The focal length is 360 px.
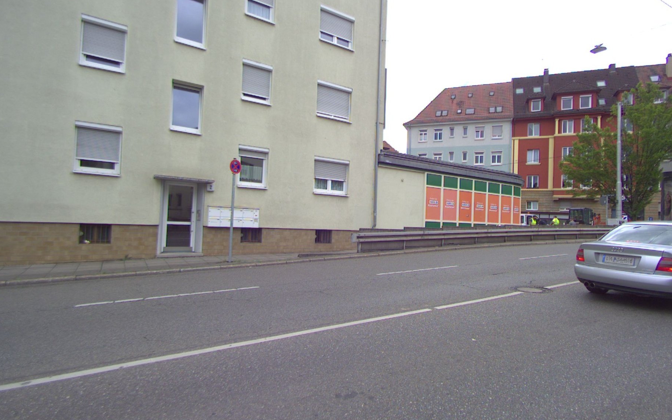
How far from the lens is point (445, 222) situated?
18.1 m

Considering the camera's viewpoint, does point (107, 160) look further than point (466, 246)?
No

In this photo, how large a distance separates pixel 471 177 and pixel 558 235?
5.93 metres

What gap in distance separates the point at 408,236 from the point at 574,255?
782cm

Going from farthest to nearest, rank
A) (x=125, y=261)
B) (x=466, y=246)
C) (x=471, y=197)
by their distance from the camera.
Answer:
(x=471, y=197) > (x=466, y=246) > (x=125, y=261)

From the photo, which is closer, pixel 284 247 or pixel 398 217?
pixel 284 247

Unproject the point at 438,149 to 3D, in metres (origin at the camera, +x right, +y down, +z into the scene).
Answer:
(14.63, -8.30, 51.47)

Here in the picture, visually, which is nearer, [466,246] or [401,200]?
[466,246]

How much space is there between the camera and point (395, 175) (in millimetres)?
16384

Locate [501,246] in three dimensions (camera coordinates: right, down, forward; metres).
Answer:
(6.93, 1.46, 15.05)

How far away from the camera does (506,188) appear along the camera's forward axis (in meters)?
20.6

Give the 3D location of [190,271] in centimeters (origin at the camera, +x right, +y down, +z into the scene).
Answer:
(-356, 146, 901)

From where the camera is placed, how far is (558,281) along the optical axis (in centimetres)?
762

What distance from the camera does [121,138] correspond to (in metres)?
10.8

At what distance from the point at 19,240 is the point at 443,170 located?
16049 mm

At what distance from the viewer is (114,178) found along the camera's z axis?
35.1ft

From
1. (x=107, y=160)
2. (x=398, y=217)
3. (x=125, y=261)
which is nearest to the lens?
(x=125, y=261)

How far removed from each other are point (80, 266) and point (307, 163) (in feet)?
25.4

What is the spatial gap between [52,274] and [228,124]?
6.48 meters

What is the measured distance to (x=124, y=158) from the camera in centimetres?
1082

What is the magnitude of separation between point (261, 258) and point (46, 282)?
197 inches

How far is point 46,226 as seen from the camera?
9.92 metres

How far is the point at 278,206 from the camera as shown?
13374mm
